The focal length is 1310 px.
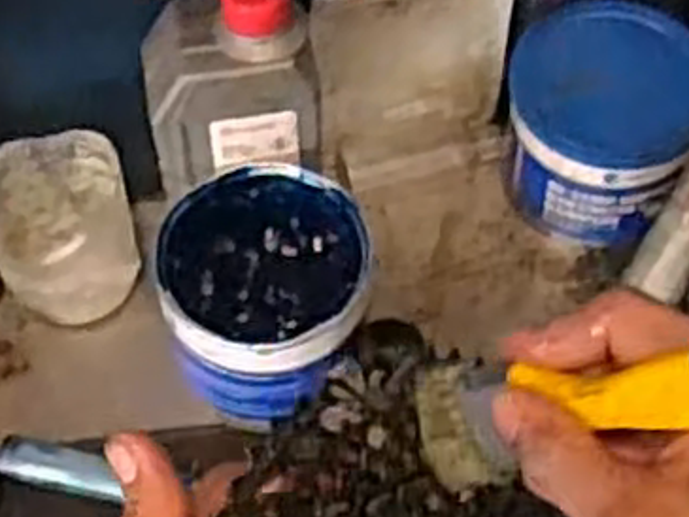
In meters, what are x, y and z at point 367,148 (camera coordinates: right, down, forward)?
(0.013, -0.065, 0.766)

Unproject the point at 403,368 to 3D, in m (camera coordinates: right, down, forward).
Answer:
(0.021, 0.040, 0.479)

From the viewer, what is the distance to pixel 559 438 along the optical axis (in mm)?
406

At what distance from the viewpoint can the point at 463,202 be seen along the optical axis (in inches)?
29.28

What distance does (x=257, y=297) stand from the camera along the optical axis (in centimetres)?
67.3

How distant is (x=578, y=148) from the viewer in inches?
25.75

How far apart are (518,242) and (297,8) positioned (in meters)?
0.199

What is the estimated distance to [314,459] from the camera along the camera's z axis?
451mm

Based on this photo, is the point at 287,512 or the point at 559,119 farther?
the point at 559,119

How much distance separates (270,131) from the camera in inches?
24.95

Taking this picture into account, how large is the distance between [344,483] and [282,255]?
0.788ft

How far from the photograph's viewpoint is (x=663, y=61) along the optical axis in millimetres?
657

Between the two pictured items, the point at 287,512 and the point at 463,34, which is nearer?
the point at 287,512

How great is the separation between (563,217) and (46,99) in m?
0.275

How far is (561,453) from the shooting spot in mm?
402

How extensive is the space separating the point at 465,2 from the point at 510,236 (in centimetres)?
13.7

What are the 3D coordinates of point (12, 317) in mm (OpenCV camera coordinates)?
(-176, 31, 705)

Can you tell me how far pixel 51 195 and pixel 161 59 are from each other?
0.107m

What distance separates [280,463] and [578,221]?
0.303 m

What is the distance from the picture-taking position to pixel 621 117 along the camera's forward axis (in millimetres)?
652
